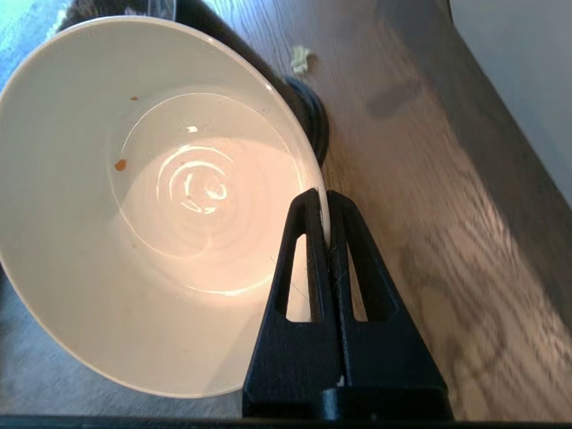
- Estimate the distance between the camera and the spot at pixel x=529, y=311.
[1] 0.426 m
[2] 0.789 m
- [1]
- Depth estimate for the spot at pixel x=309, y=31, please.
[1] 1.389 m
[2] 0.320 m
[3] 0.667 m
- [3]
- how far away is the spot at pixel x=0, y=382 from the camera in this shot
[1] 1.602 m
[2] 0.840 m
- [2]
- how much behind the spot at pixel x=546, y=187 is the spot at pixel x=382, y=39
[1] 0.081 m
[2] 0.023 m
[3] 0.152 m
[4] 0.043 m
- [3]
- How far into the scene is the spot at pixel x=8, y=395, counting from the camera?
[1] 0.817 m
[2] 1.236 m
- [1]
